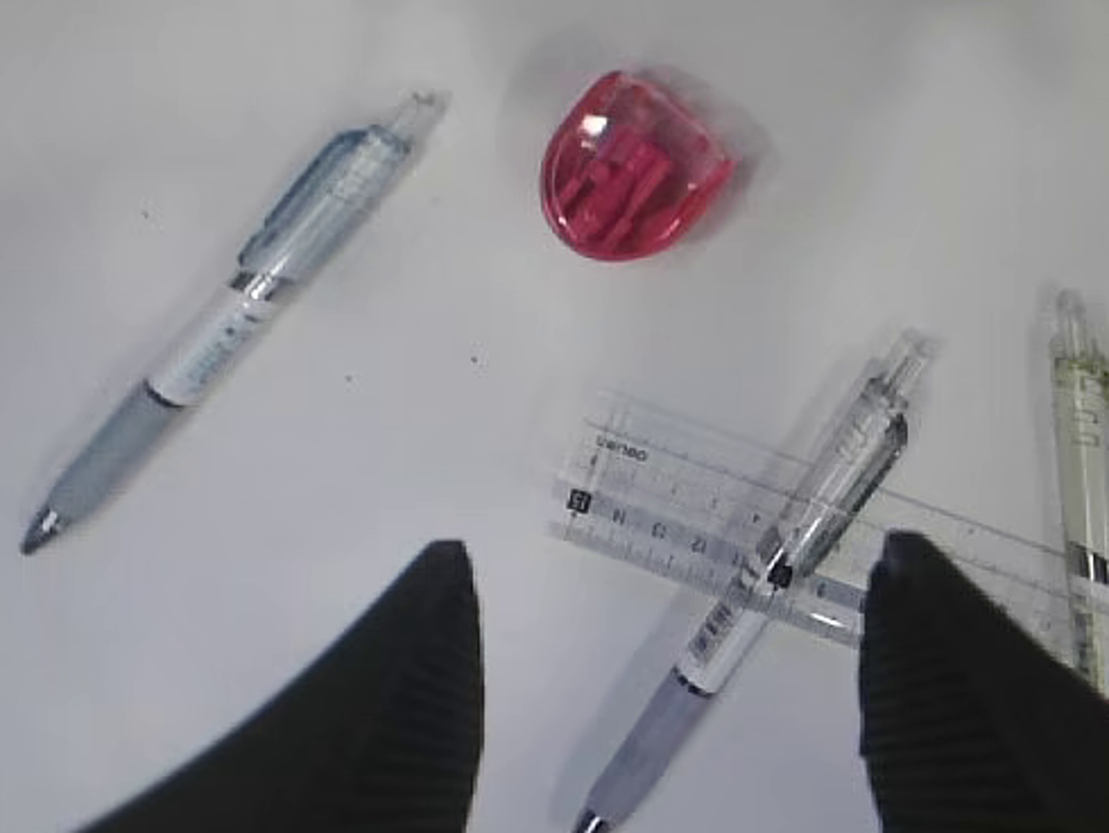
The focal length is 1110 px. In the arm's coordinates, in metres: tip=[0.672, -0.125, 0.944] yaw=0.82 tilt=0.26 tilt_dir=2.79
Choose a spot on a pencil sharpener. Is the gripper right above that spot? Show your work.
Pencil sharpener: at (637, 168)
Going straight down, the gripper lands at: (715, 330)
Error right in the image ~ -0.018 m
Error up in the image ~ 0.038 m
Image right, in the arm's axes = (cos(yaw), sin(yaw)) = (cos(0.82), sin(0.82)) = (0.682, 0.731)
Image up, in the arm's axes = (-sin(yaw), cos(yaw)) = (-0.731, 0.682)
Move = error right * image right + error up * image up = -0.018 * (0.682, 0.731) + 0.038 * (-0.731, 0.682) = (-0.040, 0.013) m
Target = tip + move = (0.672, -0.125) + (-0.040, 0.013) = (0.632, -0.112) m
Distance to move = sqrt((-0.040)**2 + 0.013**2) = 0.042 m
Lined up (within 0.02 m)? 0.042 >= 0.02, so no
